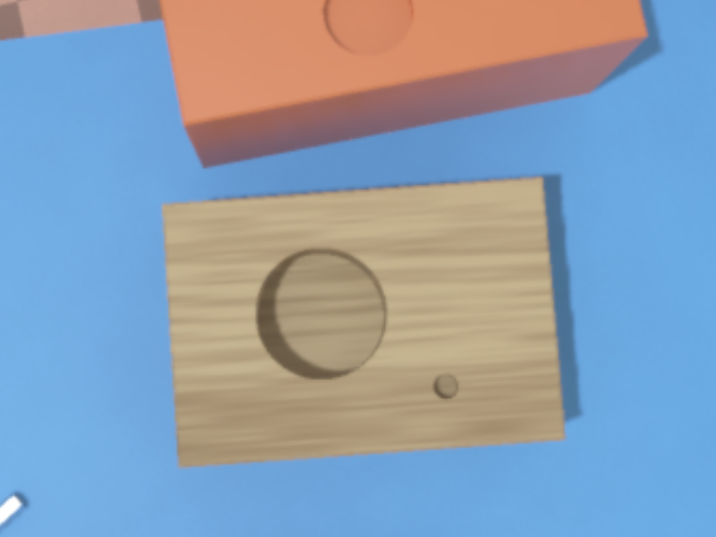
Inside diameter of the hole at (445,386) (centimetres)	0.5
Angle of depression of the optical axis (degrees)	85
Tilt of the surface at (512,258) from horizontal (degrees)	0
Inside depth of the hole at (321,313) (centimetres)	1.4
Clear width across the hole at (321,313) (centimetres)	2.4
